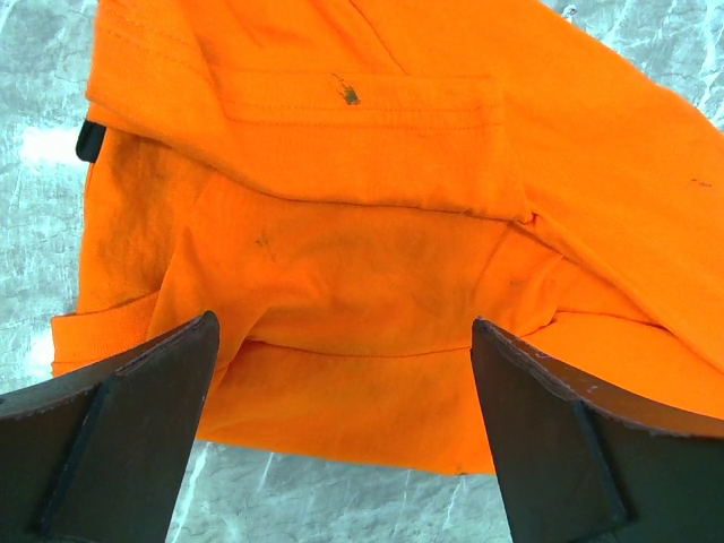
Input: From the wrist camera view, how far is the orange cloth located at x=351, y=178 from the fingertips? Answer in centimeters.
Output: approx. 6.4 centimetres
